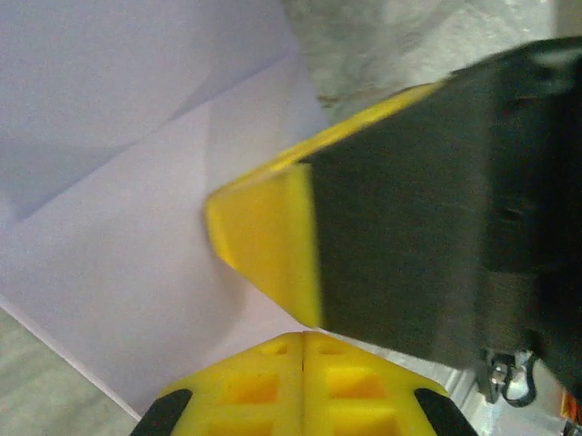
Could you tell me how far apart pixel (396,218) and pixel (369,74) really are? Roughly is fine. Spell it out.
nine centimetres
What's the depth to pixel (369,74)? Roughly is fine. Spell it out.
thirteen centimetres
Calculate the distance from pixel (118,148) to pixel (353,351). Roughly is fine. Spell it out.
seven centimetres
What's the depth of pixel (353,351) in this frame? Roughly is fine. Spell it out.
eight centimetres
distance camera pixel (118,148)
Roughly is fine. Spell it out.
eight centimetres
